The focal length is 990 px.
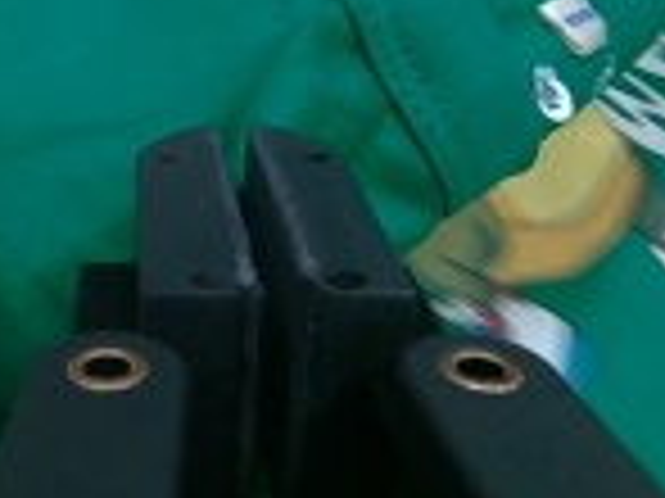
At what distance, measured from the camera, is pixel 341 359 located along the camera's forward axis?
0.078 metres

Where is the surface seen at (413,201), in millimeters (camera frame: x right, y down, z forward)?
(14, -9, 184)

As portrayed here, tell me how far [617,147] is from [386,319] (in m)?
0.174

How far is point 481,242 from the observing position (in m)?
0.210

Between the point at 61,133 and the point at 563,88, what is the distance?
0.112 meters

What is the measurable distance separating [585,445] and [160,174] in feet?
0.153

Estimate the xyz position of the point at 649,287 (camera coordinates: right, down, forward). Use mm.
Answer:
(62, 7, 217)

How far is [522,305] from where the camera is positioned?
204 millimetres

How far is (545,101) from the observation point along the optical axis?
0.214 m

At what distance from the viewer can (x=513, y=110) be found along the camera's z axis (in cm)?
20.2

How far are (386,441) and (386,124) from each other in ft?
0.368

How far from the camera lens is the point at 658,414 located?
0.652ft

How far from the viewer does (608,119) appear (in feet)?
0.804

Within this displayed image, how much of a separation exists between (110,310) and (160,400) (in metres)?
0.020

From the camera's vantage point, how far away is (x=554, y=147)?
232 mm

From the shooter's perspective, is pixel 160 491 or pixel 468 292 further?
pixel 468 292

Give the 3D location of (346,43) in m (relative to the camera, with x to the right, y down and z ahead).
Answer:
(0.002, -0.039, 0.187)

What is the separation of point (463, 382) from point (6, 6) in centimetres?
14.5

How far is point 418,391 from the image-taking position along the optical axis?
72mm
